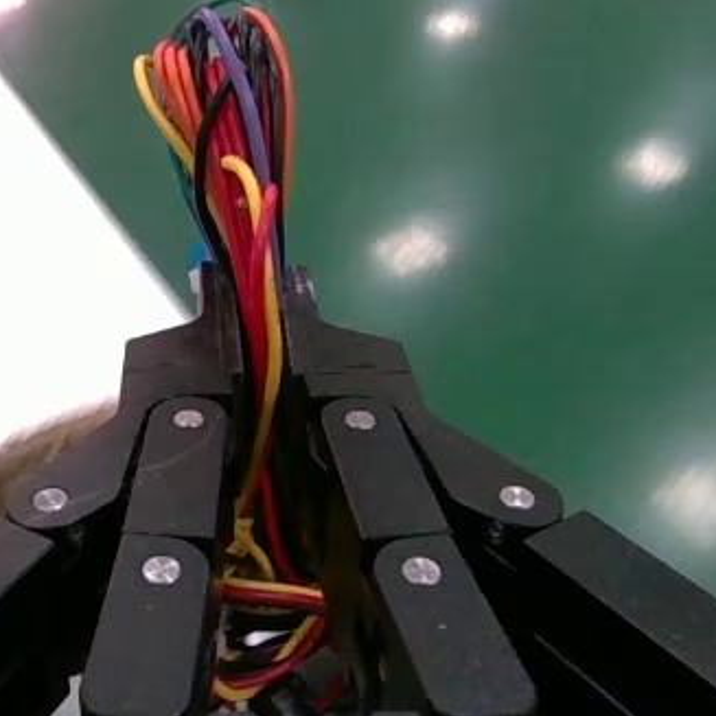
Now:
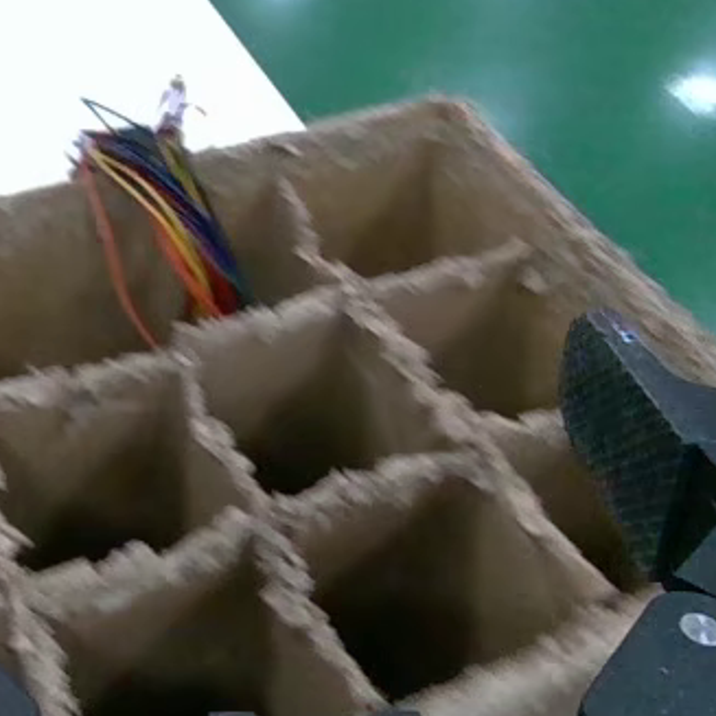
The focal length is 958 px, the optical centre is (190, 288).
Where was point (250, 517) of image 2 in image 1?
out of view
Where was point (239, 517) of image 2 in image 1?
out of view
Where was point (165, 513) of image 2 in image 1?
out of view
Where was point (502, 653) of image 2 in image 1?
out of view
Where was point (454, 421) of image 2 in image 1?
out of view
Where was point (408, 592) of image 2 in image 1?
out of view
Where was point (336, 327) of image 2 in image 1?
out of view
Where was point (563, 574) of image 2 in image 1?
out of view
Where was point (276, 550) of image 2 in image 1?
out of view
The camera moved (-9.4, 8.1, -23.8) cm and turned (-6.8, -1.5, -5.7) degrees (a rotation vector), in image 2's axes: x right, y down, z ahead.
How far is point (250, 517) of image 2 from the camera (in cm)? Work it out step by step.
Same point in image 1: out of view, so can't triangulate
Estimated depth ≈ 34.8 cm
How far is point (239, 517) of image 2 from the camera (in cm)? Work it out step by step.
Same point in image 1: out of view, so can't triangulate
Estimated depth ≈ 34.8 cm
